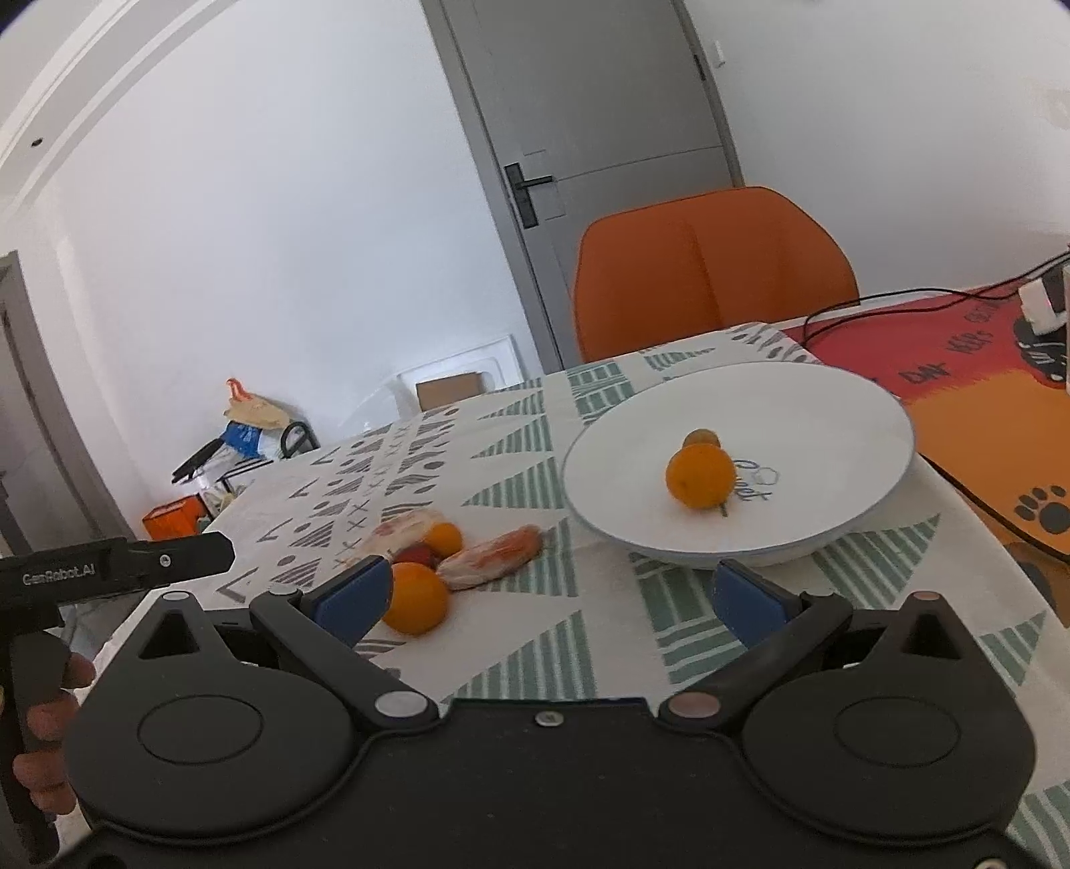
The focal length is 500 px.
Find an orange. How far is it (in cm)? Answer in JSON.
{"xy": [701, 476], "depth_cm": 26.1}
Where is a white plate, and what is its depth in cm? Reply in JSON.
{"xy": [836, 415], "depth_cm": 28.0}
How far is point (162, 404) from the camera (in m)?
1.867
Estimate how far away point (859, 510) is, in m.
0.185
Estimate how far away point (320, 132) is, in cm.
143.1
